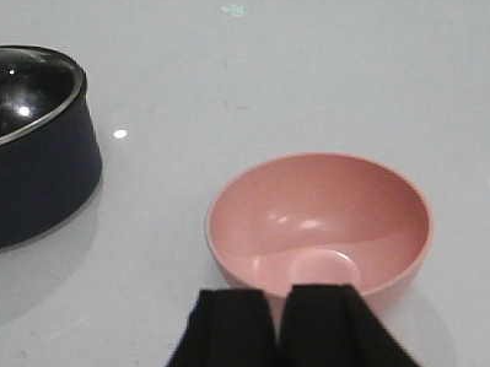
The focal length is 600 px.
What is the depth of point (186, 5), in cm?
83.0
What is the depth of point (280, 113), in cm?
57.6
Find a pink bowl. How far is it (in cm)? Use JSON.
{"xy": [306, 217], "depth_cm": 41.6}
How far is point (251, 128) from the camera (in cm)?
55.6
